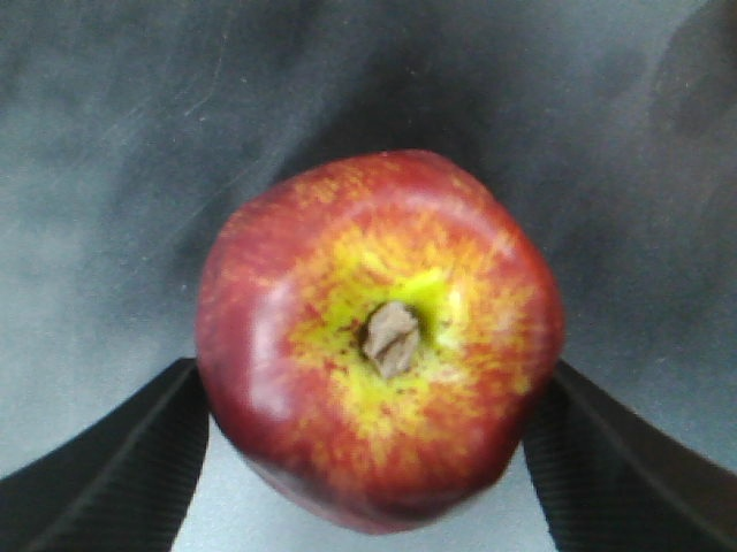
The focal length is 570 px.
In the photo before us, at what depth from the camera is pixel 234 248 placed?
102 mm

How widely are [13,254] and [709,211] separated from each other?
0.20 metres

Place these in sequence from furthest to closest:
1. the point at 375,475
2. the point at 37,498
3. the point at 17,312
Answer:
1. the point at 17,312
2. the point at 375,475
3. the point at 37,498

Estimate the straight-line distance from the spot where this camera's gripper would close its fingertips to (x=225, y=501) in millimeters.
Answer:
69

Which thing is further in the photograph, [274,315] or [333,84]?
[333,84]

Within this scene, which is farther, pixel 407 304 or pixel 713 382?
pixel 713 382

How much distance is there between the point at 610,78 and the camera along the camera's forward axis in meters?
0.17

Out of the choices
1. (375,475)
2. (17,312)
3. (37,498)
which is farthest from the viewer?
(17,312)

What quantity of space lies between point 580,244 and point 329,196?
9.6 cm

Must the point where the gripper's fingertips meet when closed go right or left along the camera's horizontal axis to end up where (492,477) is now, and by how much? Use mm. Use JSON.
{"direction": "right", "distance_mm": 21}

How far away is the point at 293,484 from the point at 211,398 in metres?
0.02

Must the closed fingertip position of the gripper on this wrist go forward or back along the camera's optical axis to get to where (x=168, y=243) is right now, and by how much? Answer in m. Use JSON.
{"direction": "forward", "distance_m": 0.044}

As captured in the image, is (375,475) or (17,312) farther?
(17,312)

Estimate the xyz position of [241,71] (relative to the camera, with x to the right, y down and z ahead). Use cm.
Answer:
(-3.8, -5.5, 16.8)

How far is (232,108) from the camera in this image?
16.7cm

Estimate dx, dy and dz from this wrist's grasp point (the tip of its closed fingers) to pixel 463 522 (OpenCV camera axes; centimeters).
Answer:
(2.6, 4.4, 4.1)

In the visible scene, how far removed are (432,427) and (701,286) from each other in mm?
112

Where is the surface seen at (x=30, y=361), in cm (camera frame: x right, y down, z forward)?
(-9.5, 2.9, 16.2)

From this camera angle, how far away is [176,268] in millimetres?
164

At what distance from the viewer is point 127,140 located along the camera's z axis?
0.545ft

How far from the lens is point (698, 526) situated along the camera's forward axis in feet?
0.21

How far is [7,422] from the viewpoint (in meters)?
0.16

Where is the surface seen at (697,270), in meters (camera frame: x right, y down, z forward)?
(0.094, 0.004, 0.166)

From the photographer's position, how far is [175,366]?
0.361 ft

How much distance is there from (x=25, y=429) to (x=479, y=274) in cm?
13.8

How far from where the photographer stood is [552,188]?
0.17 metres

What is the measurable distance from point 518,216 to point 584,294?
0.03 metres
